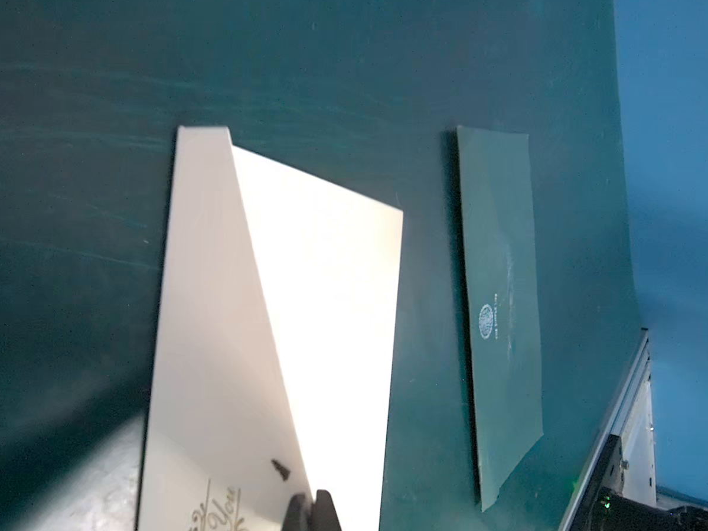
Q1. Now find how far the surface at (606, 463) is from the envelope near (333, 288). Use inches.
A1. 17.2 inches

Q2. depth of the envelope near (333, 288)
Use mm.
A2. 163 millimetres

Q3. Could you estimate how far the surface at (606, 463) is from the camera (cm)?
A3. 44.9 centimetres

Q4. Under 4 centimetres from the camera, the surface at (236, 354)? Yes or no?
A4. no

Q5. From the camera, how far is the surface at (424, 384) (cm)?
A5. 21.4 centimetres

